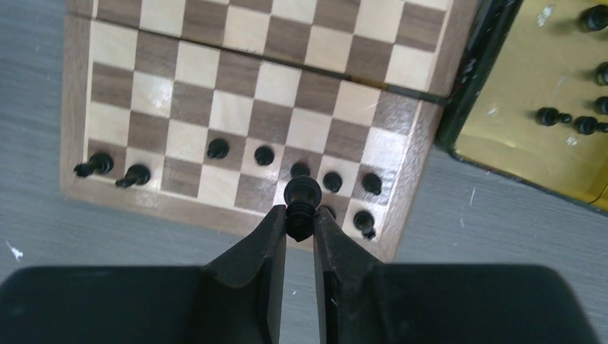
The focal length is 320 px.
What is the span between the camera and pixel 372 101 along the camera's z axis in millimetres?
245

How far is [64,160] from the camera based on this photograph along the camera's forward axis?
10.18 inches

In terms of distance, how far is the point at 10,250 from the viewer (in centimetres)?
30.7

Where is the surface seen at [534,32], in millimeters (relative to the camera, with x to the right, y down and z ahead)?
(183, -111, 253)

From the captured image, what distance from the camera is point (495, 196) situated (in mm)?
290

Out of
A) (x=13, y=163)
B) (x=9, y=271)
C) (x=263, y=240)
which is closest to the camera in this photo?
(x=263, y=240)

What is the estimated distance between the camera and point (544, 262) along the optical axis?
306 mm

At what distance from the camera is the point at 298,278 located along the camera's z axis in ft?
1.021

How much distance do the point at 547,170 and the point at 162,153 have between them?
0.328m

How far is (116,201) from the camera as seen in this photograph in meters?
0.267

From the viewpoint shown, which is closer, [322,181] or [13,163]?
[322,181]

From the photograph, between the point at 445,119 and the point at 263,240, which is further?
the point at 445,119

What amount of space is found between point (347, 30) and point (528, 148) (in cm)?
18.7

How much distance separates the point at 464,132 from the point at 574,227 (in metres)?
0.146

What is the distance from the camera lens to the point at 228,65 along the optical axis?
0.239m

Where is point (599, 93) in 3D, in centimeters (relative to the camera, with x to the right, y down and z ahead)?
(24.5, -6.5, 26.5)

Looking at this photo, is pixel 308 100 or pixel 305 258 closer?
pixel 308 100

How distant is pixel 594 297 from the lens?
12.36 inches

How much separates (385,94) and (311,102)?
5.6cm

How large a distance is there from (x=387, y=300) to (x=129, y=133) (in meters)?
0.267

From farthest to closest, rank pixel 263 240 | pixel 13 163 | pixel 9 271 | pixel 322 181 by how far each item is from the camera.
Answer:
1. pixel 9 271
2. pixel 13 163
3. pixel 322 181
4. pixel 263 240

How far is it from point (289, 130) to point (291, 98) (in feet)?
0.080

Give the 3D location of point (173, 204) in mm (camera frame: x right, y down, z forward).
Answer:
(-108, 27, 267)
